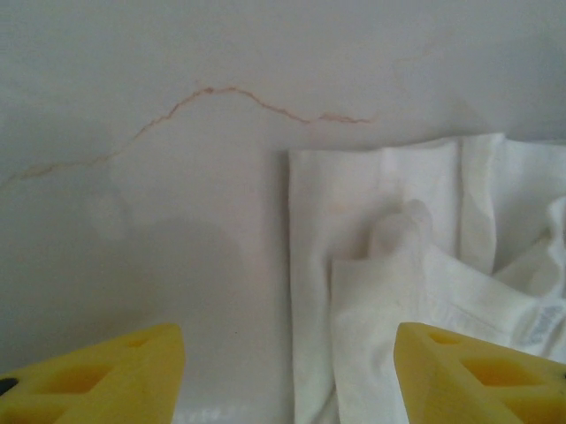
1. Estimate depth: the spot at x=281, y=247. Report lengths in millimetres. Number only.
124
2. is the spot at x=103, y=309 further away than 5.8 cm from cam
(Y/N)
Y
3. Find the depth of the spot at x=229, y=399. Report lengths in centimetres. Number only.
11.8
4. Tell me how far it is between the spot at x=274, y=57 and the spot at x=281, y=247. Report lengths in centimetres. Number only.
6.4
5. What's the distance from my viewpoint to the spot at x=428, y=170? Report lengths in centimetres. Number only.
16.5
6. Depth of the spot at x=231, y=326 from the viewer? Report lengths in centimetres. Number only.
11.6
